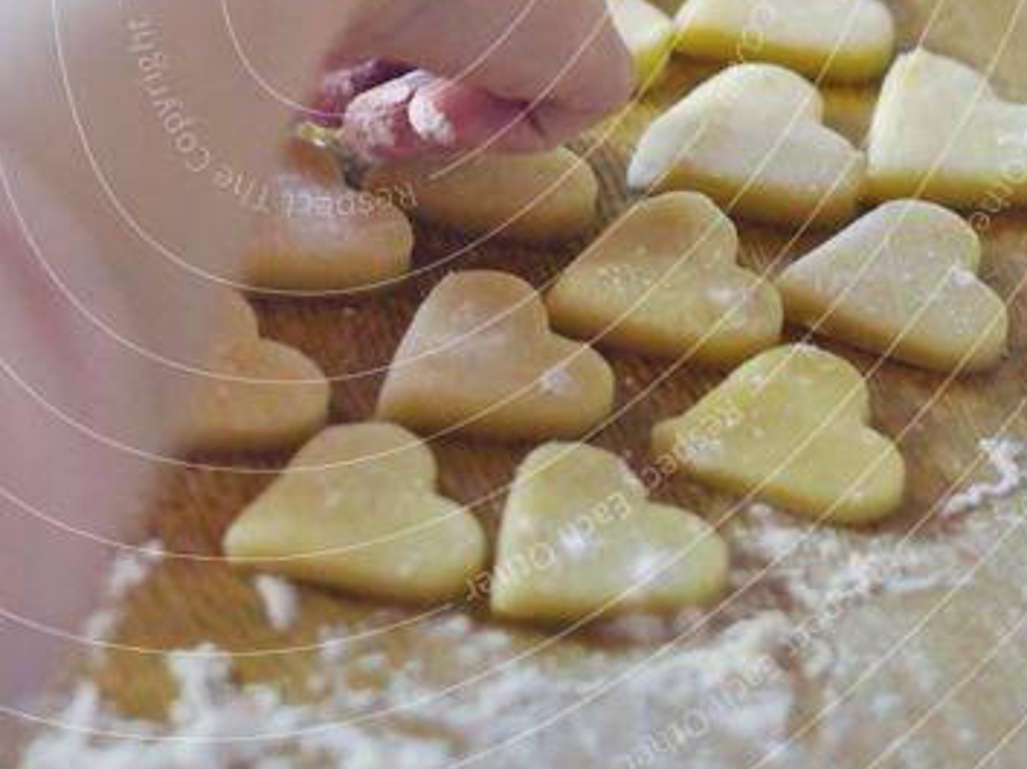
Not the pixel distance, the real one: how far is the raw cookie dough seen at (361, 520) from pixel (506, 10)? A rough figure will do.
about 10 cm
Report the point-to-point distance between pixel (691, 567) and pixel (355, 129). A rough figure will do.
about 11 cm
What's the camera depth reading for the raw cookie dough seen at (361, 520)? A rough figure will do.
about 76 cm
Estimate depth: pixel (506, 10). A rough figure will do.
about 80 cm
